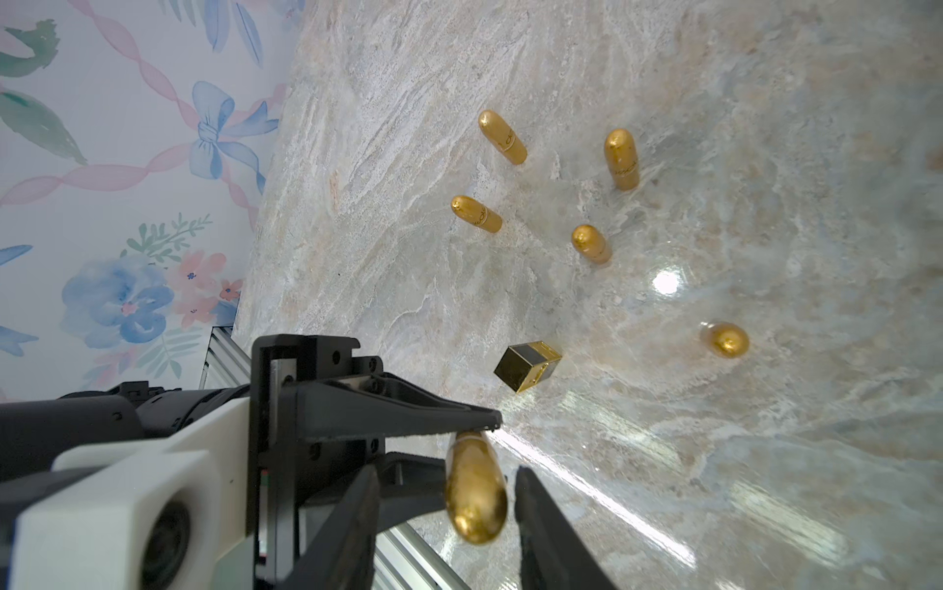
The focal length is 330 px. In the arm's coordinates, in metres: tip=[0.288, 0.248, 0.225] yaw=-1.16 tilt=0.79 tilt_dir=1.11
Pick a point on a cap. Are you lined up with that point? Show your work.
Cap: pixel (474, 495)
Spot straight below the gripper: (592, 388)
Error right in the image: about 0.005 m (as if seen from straight overhead; perspective puts the point's pixel left of the landing spot)
Error up in the image: about -0.003 m
Image right, in the arm's axes = (cos(yaw), sin(yaw)) = (cos(-1.16), sin(-1.16)) = (0.399, -0.917)
Image up, in the arm's axes = (-sin(yaw), cos(yaw)) = (0.917, 0.399)
Move = error right * image right + error up * image up = 0.005 * (0.399, -0.917) + (-0.003) * (0.917, 0.399) = (-0.001, -0.006) m
New position = tip + move = (0.288, 0.248) + (-0.001, -0.006) = (0.287, 0.242) m
Length of the move = sqrt((-0.001)^2 + (-0.006)^2) = 0.006 m
Lined up (within 0.02 m)? 0.006 < 0.02, so yes
